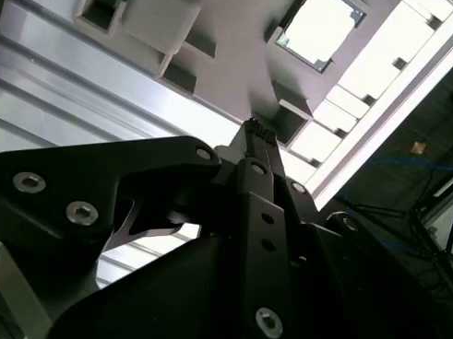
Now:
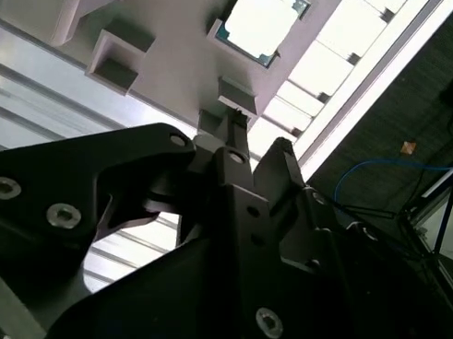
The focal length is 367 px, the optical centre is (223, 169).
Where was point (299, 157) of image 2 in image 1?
[341, 158]
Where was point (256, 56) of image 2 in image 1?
[312, 62]
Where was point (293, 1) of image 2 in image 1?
[351, 10]
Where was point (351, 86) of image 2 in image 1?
[397, 89]
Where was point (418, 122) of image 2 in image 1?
[428, 123]
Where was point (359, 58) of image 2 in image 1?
[406, 63]
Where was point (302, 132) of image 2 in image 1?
[346, 133]
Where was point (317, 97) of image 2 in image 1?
[363, 100]
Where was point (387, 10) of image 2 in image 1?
[434, 18]
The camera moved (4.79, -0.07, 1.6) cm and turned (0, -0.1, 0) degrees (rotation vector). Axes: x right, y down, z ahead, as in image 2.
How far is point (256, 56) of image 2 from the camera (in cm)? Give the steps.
Match in image 1: (312, 62)
Lens distortion: small
Corrected for the turn = (312, 62) rotated by (0, 0.1, 0) degrees = (313, 62)
Parallax in x = 313 − 256 = 57 px
Pixels from centre = 313 − 223 = 90 px
Depth = (focal length × move right − pixels from centre × move ahead) / parallax = (367 × 4.79 − 90 × 1.6) / 57 = (1757.93 − 144) / 57 = 1613.93 / 57 = 28.3 cm
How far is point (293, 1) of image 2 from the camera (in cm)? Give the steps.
Match in image 1: (351, 10)
Lens distortion: small
Corrected for the turn = (351, 10) rotated by (0, 0.1, 0) degrees = (352, 10)
Parallax in x = 352 − 293 = 59 px
Pixels from centre = 352 − 223 = 129 px
Depth = (focal length × move right − pixels from centre × move ahead) / parallax = (367 × 4.79 − 129 × 1.6) / 59 = (1757.93 − 206.4) / 59 = 1551.53 / 59 = 26.3 cm
